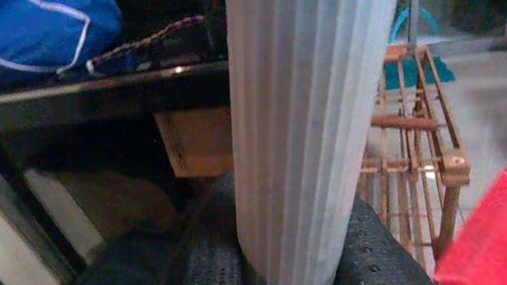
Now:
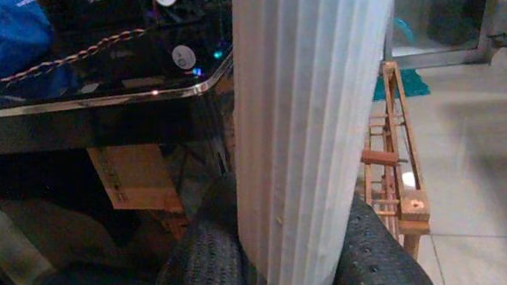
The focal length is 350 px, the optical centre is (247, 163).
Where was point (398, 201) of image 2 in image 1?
[439, 158]
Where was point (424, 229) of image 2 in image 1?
[466, 180]
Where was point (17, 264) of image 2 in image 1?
[78, 235]
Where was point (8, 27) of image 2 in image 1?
[92, 14]
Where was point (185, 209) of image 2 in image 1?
hidden
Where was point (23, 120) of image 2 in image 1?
[119, 89]
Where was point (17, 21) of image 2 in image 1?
[98, 10]
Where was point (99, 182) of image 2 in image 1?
[164, 152]
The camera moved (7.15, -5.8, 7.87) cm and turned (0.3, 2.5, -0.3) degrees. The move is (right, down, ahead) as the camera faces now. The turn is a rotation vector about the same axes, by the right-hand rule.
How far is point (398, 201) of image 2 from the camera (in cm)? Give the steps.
Same point in image 1: (439, 158)
Lens distortion: small
With the camera's turn undone = (439, 158) rotated by (-0.3, -2.5, 0.3) degrees = (420, 161)
Disparity in y = 161 - 201 = -40 px
Pixels from centre = 161 - 163 = -2 px
Depth = (focal length × move down - pixels from centre × move ahead) / disparity = (350 × (-5.8) - (-2) × 7.87) / (-40) = (-2030 - (-15.74)) / (-40) = -2014.26 / (-40) = 50.4 cm
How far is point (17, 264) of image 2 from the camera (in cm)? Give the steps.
Same point in image 1: (78, 235)
Lens distortion: small
With the camera's turn undone = (78, 235) rotated by (-0.3, -2.5, 0.3) degrees = (58, 238)
Disparity in x = 58 - 17 = 41 px
Pixels from centre = 58 - 247 = -189 px
Depth = (focal length × move right - pixels from centre × move ahead) / disparity = (350 × 7.15 - (-189) × 7.87) / 41 = (2502.5 - (-1487.43)) / 41 = 3989.93 / 41 = 97.3 cm
